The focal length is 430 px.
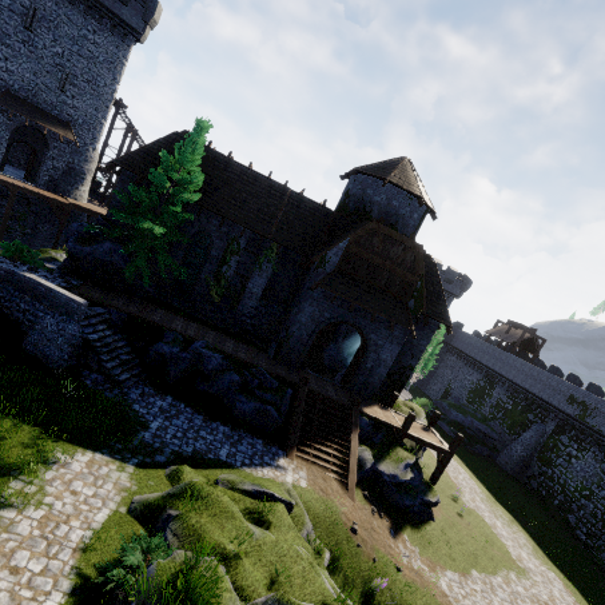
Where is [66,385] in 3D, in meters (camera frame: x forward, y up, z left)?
(15.06, -3.07, 8.67)

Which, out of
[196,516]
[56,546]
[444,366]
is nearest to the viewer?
[56,546]

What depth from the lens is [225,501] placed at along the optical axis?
11.2m

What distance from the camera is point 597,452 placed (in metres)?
35.3

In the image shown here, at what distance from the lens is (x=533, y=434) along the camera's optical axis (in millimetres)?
41340

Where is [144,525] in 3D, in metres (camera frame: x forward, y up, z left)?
(10.09, -5.62, 3.97)

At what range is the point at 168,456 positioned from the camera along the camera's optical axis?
13.8m

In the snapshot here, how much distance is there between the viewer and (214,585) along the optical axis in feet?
24.1

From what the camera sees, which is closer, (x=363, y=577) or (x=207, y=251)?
(x=363, y=577)

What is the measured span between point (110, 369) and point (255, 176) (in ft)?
48.8

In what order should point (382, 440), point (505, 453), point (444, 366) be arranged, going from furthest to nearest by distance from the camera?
point (444, 366) → point (505, 453) → point (382, 440)

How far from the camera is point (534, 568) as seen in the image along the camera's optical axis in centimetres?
2328

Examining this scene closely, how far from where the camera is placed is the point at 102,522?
376 inches

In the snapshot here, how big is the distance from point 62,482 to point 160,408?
21.2ft

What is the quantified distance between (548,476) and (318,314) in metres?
30.0

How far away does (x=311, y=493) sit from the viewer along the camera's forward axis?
16025mm

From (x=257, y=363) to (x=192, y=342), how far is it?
3.35 metres

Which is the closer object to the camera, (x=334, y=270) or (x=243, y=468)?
(x=243, y=468)

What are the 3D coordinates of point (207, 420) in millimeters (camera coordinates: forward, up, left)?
(17584, -5037, 4045)

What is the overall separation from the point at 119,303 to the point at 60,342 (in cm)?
459

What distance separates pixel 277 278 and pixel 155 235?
7.56 m

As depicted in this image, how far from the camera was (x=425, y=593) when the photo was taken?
53.6ft

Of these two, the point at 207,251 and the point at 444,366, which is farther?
the point at 444,366
